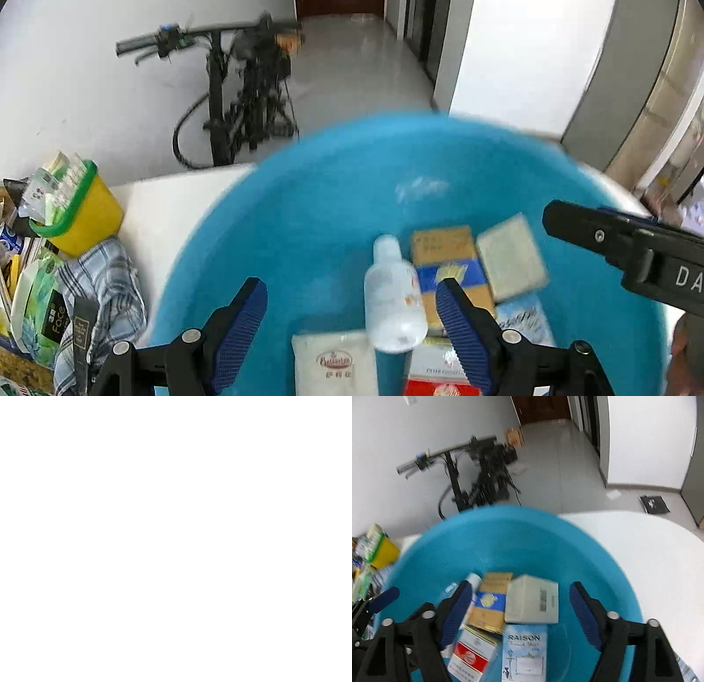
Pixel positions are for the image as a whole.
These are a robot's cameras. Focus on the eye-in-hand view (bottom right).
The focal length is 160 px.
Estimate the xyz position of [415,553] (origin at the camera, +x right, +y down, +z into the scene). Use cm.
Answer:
(-17.8, 2.3, 20.4)

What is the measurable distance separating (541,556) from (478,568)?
4.59 inches

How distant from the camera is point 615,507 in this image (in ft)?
3.892

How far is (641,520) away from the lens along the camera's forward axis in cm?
25.3

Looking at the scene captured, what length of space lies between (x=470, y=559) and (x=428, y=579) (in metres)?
0.088

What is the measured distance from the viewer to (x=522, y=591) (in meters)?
0.170

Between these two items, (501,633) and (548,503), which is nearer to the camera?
(501,633)

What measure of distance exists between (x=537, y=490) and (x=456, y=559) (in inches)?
55.28

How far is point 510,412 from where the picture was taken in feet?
8.002

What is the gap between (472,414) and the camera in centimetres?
126.6

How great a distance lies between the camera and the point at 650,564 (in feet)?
0.668

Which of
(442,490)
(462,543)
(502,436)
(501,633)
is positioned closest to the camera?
(501,633)

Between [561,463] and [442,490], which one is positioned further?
[561,463]

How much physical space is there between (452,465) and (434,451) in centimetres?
52.9

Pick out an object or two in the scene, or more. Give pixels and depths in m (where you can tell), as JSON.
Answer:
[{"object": "blue basin", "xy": [610, 565], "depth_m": 0.126}, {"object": "gold-and-blue pack", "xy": [490, 601], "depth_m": 0.205}, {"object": "bicycle", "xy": [479, 473]}, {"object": "grey barcoded box", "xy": [533, 602], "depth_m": 0.169}]

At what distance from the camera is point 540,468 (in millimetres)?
1759

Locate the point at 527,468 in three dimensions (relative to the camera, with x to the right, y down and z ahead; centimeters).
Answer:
(-0.2, -88.7, 182.5)

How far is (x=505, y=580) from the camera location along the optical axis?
22.2cm
